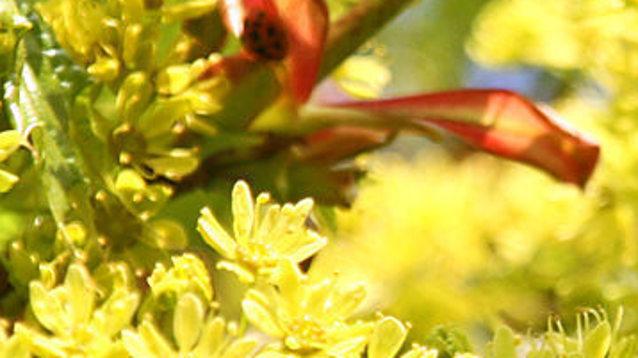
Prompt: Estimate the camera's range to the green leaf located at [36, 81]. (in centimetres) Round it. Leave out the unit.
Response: 22

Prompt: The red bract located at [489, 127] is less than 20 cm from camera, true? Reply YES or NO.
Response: NO

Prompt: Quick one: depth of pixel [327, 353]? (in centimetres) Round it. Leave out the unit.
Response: 21

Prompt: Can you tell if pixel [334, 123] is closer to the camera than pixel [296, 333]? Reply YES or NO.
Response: NO

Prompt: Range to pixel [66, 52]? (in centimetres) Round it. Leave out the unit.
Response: 23

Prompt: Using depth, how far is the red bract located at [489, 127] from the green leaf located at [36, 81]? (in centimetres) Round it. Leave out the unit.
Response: 5

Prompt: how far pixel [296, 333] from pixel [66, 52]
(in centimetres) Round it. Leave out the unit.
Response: 3

